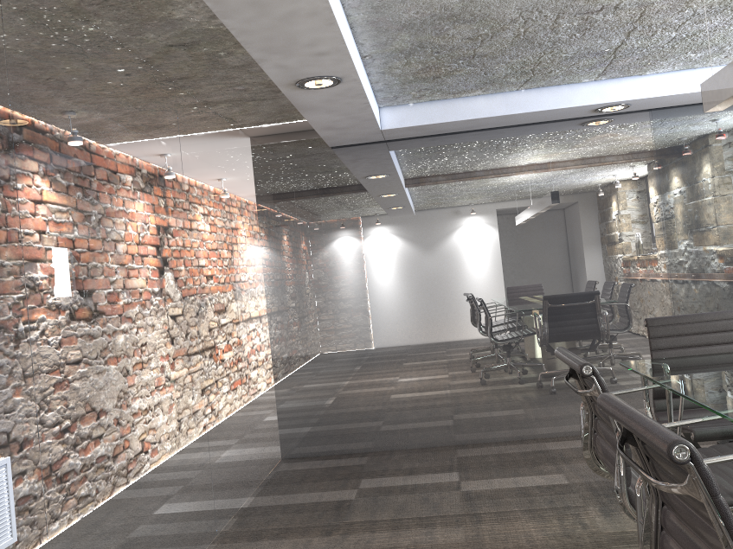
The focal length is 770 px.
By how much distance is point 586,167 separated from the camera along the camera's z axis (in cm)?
490

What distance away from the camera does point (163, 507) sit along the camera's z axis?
3.00 meters

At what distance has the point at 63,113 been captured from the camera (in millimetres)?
2472

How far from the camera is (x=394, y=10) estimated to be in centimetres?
295

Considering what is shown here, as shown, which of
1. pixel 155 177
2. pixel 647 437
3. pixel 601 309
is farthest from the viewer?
pixel 601 309

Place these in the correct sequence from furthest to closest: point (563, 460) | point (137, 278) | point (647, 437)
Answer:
point (563, 460)
point (137, 278)
point (647, 437)

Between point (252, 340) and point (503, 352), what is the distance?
160 cm

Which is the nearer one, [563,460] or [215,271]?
[215,271]

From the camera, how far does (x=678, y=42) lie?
12.6 feet

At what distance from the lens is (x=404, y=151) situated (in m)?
5.01

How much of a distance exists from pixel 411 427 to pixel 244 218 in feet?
5.66

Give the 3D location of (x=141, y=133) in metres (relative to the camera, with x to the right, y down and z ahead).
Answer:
(-0.93, -0.58, 3.14)

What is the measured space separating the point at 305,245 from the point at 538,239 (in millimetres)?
1520

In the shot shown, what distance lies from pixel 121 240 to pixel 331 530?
1644 mm

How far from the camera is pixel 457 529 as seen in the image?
337 centimetres

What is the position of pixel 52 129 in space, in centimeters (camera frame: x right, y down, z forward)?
(-98, -46, 239)

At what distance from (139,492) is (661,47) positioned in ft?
10.6

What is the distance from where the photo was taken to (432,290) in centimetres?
500

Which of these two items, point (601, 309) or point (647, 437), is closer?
point (647, 437)

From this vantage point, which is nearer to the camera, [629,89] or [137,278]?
[137,278]

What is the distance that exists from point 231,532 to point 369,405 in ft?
5.18

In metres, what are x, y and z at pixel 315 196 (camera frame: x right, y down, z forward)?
(-0.34, -0.52, 5.06)

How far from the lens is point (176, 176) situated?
3522 millimetres
